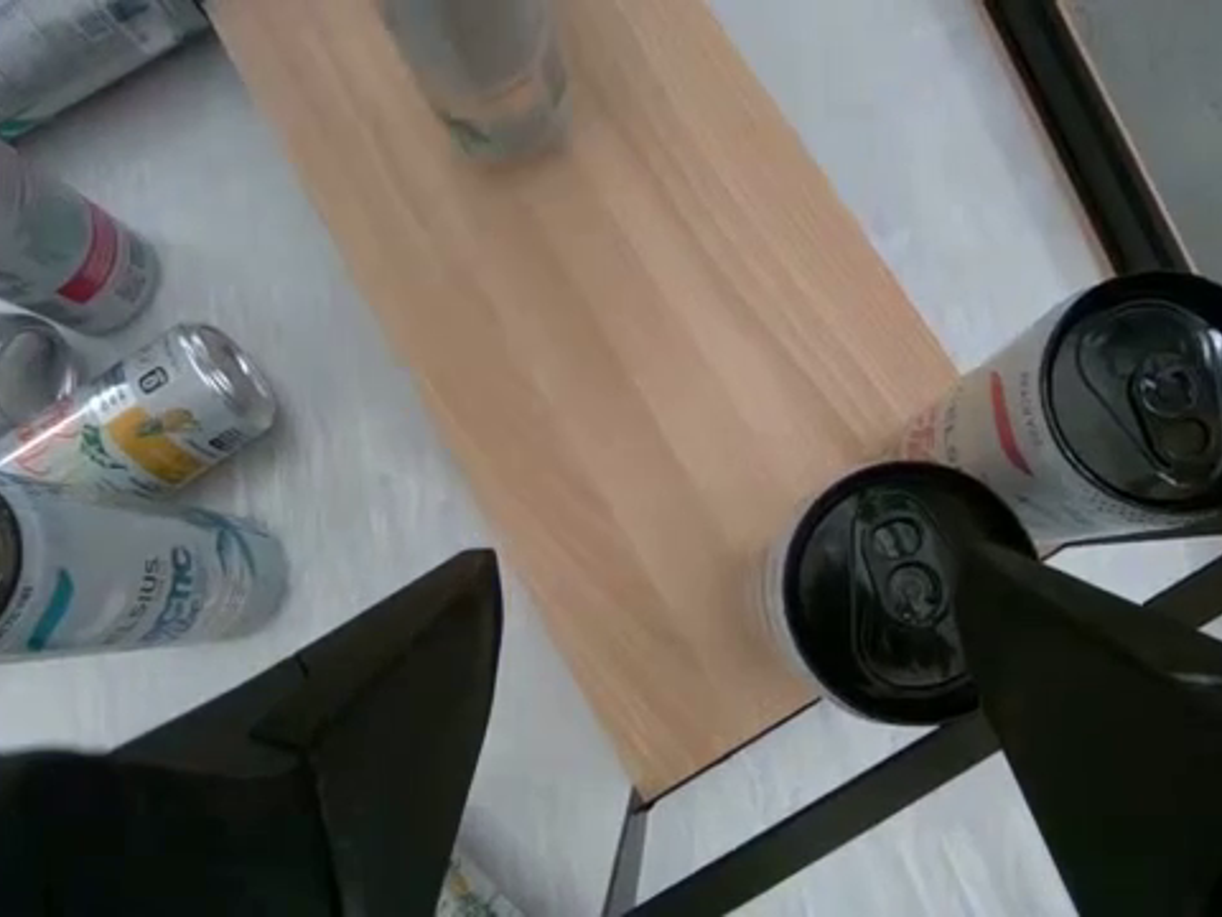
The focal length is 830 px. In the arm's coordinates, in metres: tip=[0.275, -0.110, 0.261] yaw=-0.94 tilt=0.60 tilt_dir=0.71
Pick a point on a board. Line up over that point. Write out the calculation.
Board: at (604, 383)
Spot straight below the gripper: (702, 637)
Offset right in the picture ≈ -0.039 m
Offset up in the picture ≈ 0.101 m
Picture right, in the arm's axes = (cos(yaw), sin(yaw)) = (cos(-0.94), sin(-0.94)) = (0.590, -0.808)
Picture up, in the arm's axes = (-sin(yaw), cos(yaw)) = (0.808, 0.590)
Move = offset right · picture right + offset up · picture up = -0.039 · (0.590, -0.808) + 0.101 · (0.808, 0.590) = (0.059, 0.091) m
Goal = tip + move = (0.275, -0.110) + (0.059, 0.091) = (0.334, -0.019) m
Distance to move = √(0.059² + 0.091²) = 0.108 m
Already lined up (within 0.02 m)? 0.108 ≥ 0.02, so no
